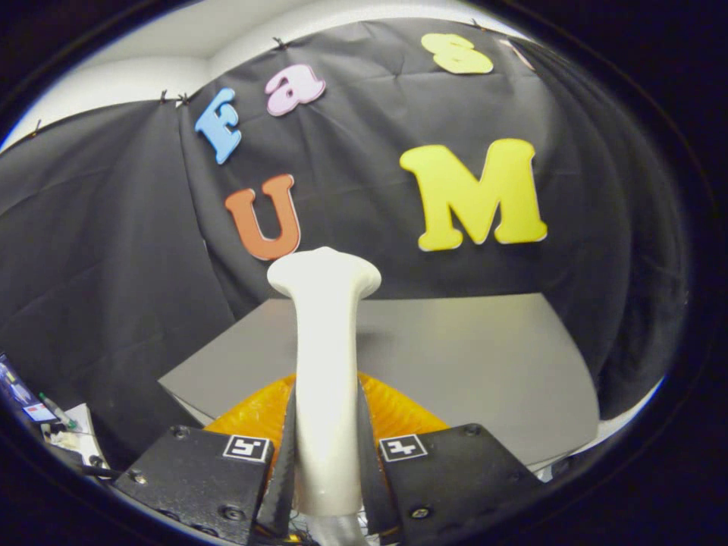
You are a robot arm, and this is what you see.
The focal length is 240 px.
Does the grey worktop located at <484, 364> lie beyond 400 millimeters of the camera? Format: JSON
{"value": false}

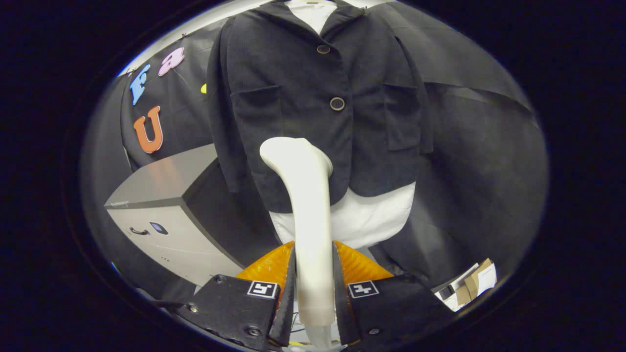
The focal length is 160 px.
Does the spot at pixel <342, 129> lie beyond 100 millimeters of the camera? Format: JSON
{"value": true}

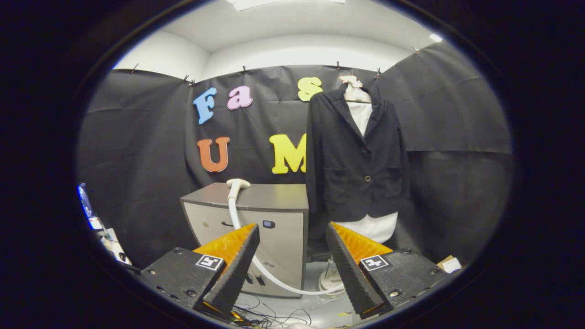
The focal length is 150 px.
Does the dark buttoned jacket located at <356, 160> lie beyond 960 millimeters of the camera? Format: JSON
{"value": false}

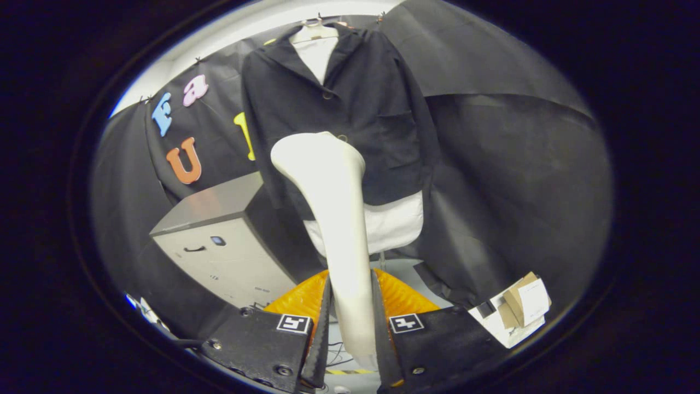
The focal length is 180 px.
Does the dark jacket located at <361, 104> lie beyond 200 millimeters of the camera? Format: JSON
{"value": true}

